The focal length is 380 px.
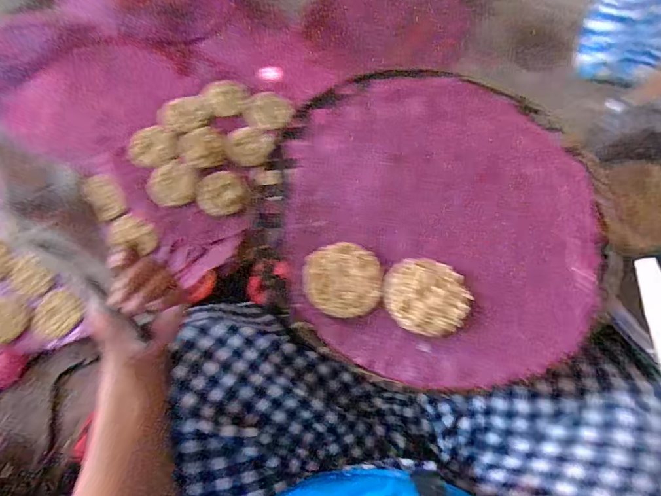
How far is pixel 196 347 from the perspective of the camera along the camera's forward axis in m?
0.394

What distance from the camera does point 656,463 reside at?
35.0 cm

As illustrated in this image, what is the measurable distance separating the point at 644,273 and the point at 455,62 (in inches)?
27.99

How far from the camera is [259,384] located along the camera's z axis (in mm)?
396

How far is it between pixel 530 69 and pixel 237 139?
630 millimetres

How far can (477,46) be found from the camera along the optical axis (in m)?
0.821

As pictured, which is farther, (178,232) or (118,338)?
(178,232)

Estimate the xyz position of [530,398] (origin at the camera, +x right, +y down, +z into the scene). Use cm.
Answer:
(21.5, 16.2, 41.0)

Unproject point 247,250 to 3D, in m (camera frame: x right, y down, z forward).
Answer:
(-0.138, 0.005, 0.636)

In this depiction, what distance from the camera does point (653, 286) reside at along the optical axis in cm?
27.3

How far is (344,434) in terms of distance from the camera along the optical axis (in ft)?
1.374

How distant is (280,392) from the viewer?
0.400m

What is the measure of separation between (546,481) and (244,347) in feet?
1.069

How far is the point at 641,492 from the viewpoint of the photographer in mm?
345

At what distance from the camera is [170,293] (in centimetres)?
33.2

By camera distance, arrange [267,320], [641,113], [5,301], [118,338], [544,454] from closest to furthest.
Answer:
[118,338] → [544,454] → [267,320] → [641,113] → [5,301]

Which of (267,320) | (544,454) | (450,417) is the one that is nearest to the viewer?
(544,454)

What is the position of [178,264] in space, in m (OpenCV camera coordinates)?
(-0.241, 0.027, 0.606)

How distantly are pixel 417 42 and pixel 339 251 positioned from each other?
0.657 meters

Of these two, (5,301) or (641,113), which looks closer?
(641,113)

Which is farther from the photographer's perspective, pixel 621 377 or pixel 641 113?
pixel 641 113

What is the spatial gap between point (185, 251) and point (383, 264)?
0.367 meters

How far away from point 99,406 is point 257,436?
0.482 ft
